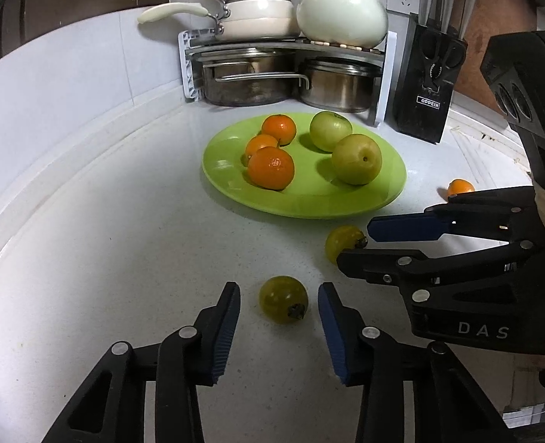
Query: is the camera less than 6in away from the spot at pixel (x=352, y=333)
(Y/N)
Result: Y
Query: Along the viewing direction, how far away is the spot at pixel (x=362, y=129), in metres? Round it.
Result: 0.29m
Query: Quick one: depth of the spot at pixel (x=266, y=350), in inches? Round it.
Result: 5in
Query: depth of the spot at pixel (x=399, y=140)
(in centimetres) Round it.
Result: 32cm
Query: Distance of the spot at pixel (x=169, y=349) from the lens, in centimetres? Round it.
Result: 6cm
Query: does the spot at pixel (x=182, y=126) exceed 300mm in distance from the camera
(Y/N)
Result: Y
